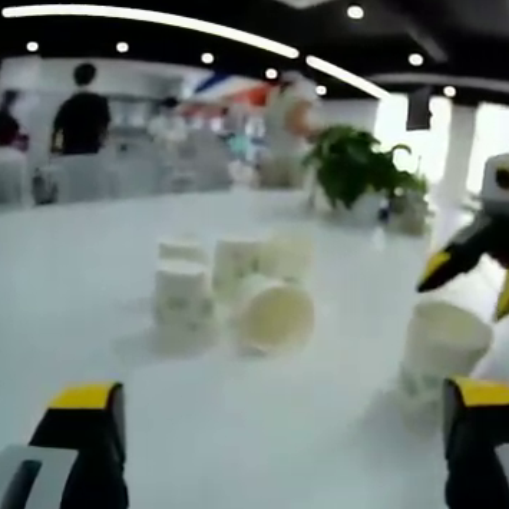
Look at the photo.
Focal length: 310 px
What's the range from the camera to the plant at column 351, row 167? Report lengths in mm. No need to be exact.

About 850 millimeters

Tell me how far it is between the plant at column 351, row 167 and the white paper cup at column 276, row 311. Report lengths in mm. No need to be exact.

About 670 millimeters

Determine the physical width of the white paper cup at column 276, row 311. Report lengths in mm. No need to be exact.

About 80 millimeters

